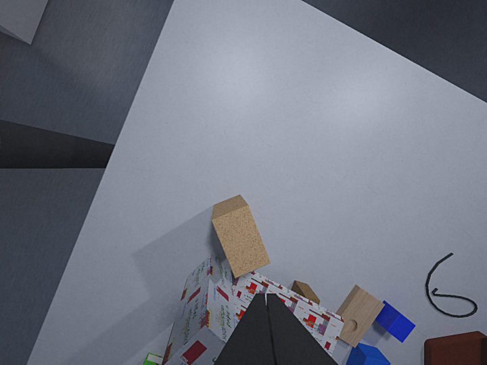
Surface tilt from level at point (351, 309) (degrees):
0°
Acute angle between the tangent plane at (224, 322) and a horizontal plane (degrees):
90°
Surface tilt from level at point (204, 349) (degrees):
0°
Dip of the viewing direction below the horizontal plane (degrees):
83°
